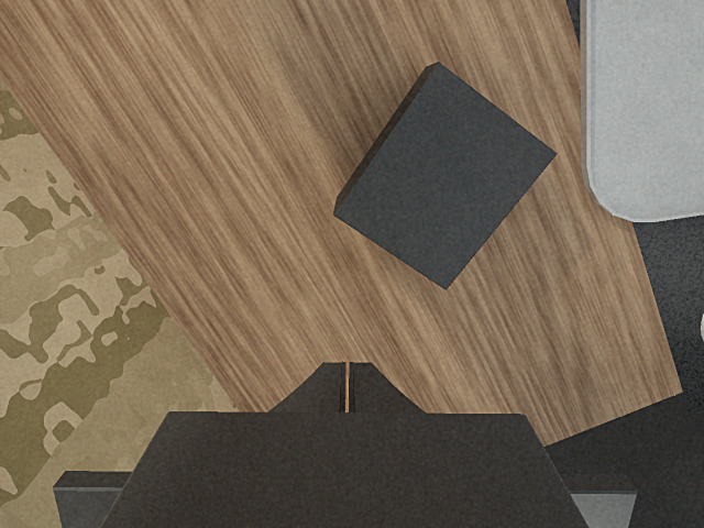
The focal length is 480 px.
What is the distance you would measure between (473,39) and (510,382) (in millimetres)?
317

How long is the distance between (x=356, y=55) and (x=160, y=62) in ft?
0.52

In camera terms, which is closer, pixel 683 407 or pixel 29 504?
pixel 29 504

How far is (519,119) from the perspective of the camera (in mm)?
395

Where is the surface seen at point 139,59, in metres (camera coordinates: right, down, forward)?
(-0.170, -0.163, 0.384)

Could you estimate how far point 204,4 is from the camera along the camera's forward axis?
1.215 ft

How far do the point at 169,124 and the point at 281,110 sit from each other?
3.69 inches

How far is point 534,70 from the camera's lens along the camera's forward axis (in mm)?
383

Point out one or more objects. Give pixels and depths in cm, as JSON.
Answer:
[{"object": "box", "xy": [441, 176], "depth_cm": 34.6}]

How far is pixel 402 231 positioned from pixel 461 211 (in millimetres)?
46

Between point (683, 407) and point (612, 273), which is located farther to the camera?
point (683, 407)

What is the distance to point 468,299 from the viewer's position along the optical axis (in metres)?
0.45

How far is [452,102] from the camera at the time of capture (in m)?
0.33

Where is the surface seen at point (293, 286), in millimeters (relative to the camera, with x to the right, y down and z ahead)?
(-55, 21, 447)

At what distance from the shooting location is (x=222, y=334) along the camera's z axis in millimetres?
465

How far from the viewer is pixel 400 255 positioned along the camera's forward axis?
0.37 metres

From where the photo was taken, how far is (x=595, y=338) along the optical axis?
0.46 meters

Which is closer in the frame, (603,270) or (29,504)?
(29,504)
